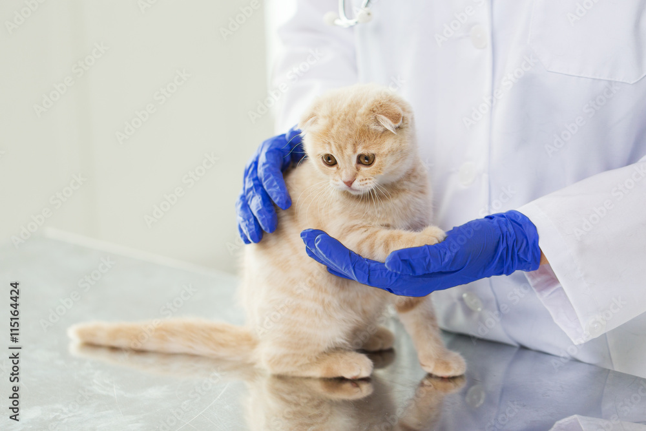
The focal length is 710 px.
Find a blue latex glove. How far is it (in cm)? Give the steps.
Position in the image: (438, 259)
Edges: (312, 257), (537, 245)
Apparent size = sqrt((537 - 312)**2 + (257 - 245)**2) = 225 px
Physical size ~ 20.0 cm
Depth = focal length * physical size / apparent size = 710 * 20.0 / 225 = 63.1 cm
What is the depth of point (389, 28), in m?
0.759
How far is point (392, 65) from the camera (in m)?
0.772
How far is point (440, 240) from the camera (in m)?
0.629
